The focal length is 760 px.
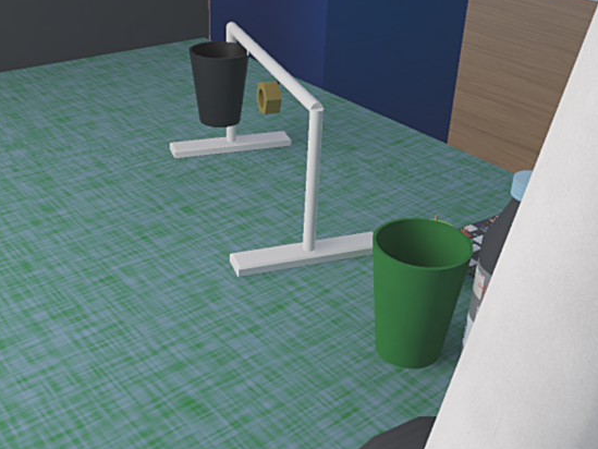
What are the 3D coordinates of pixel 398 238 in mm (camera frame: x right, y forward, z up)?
(85, 654, -12)

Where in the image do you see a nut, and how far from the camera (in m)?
(269,97), 0.796 m

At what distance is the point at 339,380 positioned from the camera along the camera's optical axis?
2.064 feet

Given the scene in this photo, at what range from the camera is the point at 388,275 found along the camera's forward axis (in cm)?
60.2

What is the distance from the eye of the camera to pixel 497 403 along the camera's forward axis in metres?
0.23

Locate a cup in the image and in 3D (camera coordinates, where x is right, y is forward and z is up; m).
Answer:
[219,81], at (-0.093, 0.887, 0.167)

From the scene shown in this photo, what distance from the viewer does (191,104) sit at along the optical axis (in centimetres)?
116.2

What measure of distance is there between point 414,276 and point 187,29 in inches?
39.20

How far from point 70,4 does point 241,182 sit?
560mm

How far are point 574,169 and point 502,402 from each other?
71mm

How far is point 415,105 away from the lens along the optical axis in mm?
2073

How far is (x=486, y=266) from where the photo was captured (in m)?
0.58

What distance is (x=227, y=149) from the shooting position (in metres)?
1.01

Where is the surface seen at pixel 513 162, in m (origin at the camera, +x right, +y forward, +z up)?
(0.808, 2.858, 0.232)

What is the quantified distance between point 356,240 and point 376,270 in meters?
0.19

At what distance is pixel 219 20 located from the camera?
2.07 m
